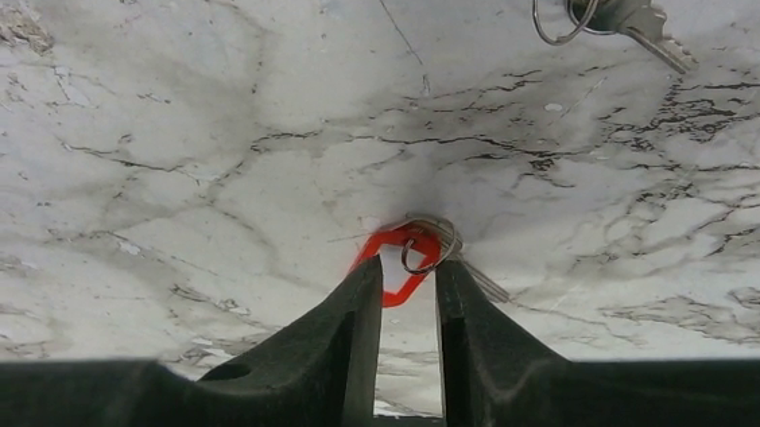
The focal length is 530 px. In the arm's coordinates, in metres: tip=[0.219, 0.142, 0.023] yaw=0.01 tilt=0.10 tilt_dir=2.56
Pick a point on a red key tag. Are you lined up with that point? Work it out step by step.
Red key tag: pixel (399, 237)
Spot straight below the gripper: (412, 244)
Offset right in the image ≈ -0.004 m
Offset up in the image ≈ 0.002 m
Image right, in the arm's axes = (cos(yaw), sin(yaw)) = (cos(0.01), sin(0.01)) = (1.000, 0.010)
Image up, in the arm's axes = (-sin(yaw), cos(yaw)) = (-0.010, 1.000)
Move = offset right × image right + offset up × image up = -0.004 × (1.000, 0.010) + 0.002 × (-0.010, 1.000) = (-0.004, 0.002) m
Target = tip + move = (0.219, 0.142) + (-0.004, 0.002) = (0.215, 0.144) m
Distance to move = √((-0.004)² + 0.002²) = 0.004 m
Lined up (within 0.02 m)? 0.004 < 0.02, so yes
